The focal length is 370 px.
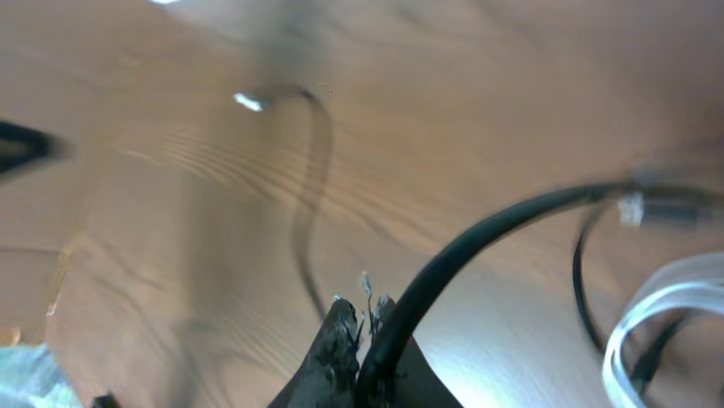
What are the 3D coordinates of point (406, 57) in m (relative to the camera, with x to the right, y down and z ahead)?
(0.052, -0.157, 0.397)

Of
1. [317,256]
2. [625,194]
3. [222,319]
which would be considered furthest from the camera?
[222,319]

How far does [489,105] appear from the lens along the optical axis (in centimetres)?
33.2

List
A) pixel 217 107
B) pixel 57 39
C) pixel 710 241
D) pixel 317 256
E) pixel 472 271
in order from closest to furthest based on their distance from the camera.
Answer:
pixel 710 241 → pixel 472 271 → pixel 317 256 → pixel 217 107 → pixel 57 39

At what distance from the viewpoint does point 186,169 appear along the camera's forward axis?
607 millimetres

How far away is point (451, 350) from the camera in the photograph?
30.4 centimetres

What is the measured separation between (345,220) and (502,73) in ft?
0.686

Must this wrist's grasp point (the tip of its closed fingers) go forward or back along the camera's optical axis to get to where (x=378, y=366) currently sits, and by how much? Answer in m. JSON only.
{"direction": "back", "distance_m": 0.028}

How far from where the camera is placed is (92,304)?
2.294 ft

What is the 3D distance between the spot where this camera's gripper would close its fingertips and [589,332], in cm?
23.4

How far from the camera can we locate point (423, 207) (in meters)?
0.347

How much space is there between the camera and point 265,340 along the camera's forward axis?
1.398 feet

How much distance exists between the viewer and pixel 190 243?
0.554 meters

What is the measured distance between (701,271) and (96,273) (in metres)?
0.887

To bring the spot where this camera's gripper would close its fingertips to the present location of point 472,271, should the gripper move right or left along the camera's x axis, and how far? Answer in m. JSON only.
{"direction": "right", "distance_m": 0.096}

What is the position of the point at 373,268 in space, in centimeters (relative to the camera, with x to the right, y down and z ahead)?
(1.5, 6.5, 36.4)

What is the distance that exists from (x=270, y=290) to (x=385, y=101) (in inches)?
10.06

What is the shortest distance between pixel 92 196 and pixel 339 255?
0.717m

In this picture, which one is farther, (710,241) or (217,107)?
(217,107)

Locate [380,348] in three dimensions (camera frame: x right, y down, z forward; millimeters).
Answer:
(4, 28, 71)

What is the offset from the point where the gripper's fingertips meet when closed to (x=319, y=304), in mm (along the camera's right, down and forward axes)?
(-41, 74, 297)

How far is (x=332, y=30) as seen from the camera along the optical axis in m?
0.476

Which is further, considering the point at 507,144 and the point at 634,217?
the point at 507,144

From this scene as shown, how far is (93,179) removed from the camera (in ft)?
2.714

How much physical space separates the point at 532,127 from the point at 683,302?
0.159 m

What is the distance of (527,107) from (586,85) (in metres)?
0.045

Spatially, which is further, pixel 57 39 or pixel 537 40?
pixel 57 39
